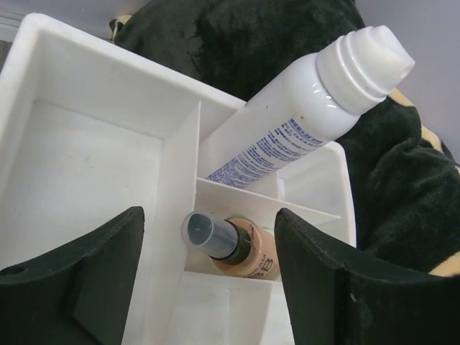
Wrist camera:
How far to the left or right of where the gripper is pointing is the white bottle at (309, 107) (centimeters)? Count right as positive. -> +4.6
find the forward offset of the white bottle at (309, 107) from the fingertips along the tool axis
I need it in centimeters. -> 3.0
